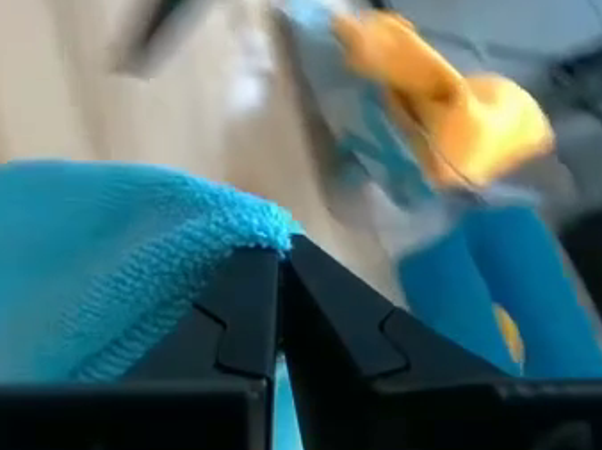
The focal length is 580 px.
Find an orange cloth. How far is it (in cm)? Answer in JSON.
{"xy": [471, 118], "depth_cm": 38.2}
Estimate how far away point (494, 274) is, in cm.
49.7
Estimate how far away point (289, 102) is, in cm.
45.8
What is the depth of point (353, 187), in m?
0.45
